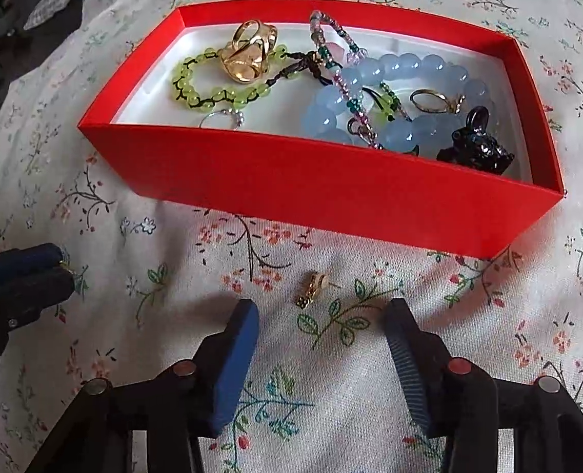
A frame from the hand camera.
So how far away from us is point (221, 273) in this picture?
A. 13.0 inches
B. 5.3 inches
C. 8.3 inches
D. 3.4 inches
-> B
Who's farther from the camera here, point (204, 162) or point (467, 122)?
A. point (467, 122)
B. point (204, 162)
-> B
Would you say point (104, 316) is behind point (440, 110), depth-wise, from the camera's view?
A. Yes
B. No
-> A
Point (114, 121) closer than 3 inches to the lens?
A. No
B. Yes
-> A
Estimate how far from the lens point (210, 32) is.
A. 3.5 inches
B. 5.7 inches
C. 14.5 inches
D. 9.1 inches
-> B
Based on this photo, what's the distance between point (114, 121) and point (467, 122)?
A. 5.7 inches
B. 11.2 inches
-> A
